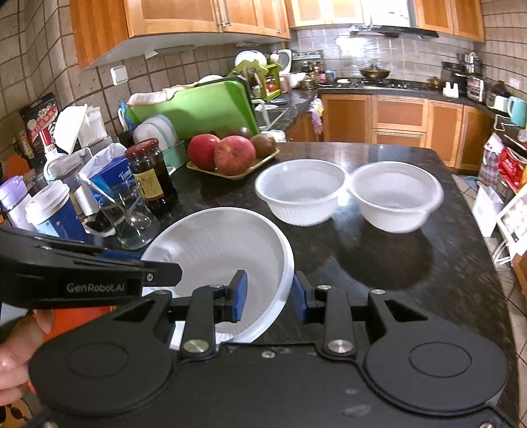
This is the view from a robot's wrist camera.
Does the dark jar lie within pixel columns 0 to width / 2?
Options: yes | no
yes
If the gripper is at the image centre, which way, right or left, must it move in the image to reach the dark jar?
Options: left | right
left
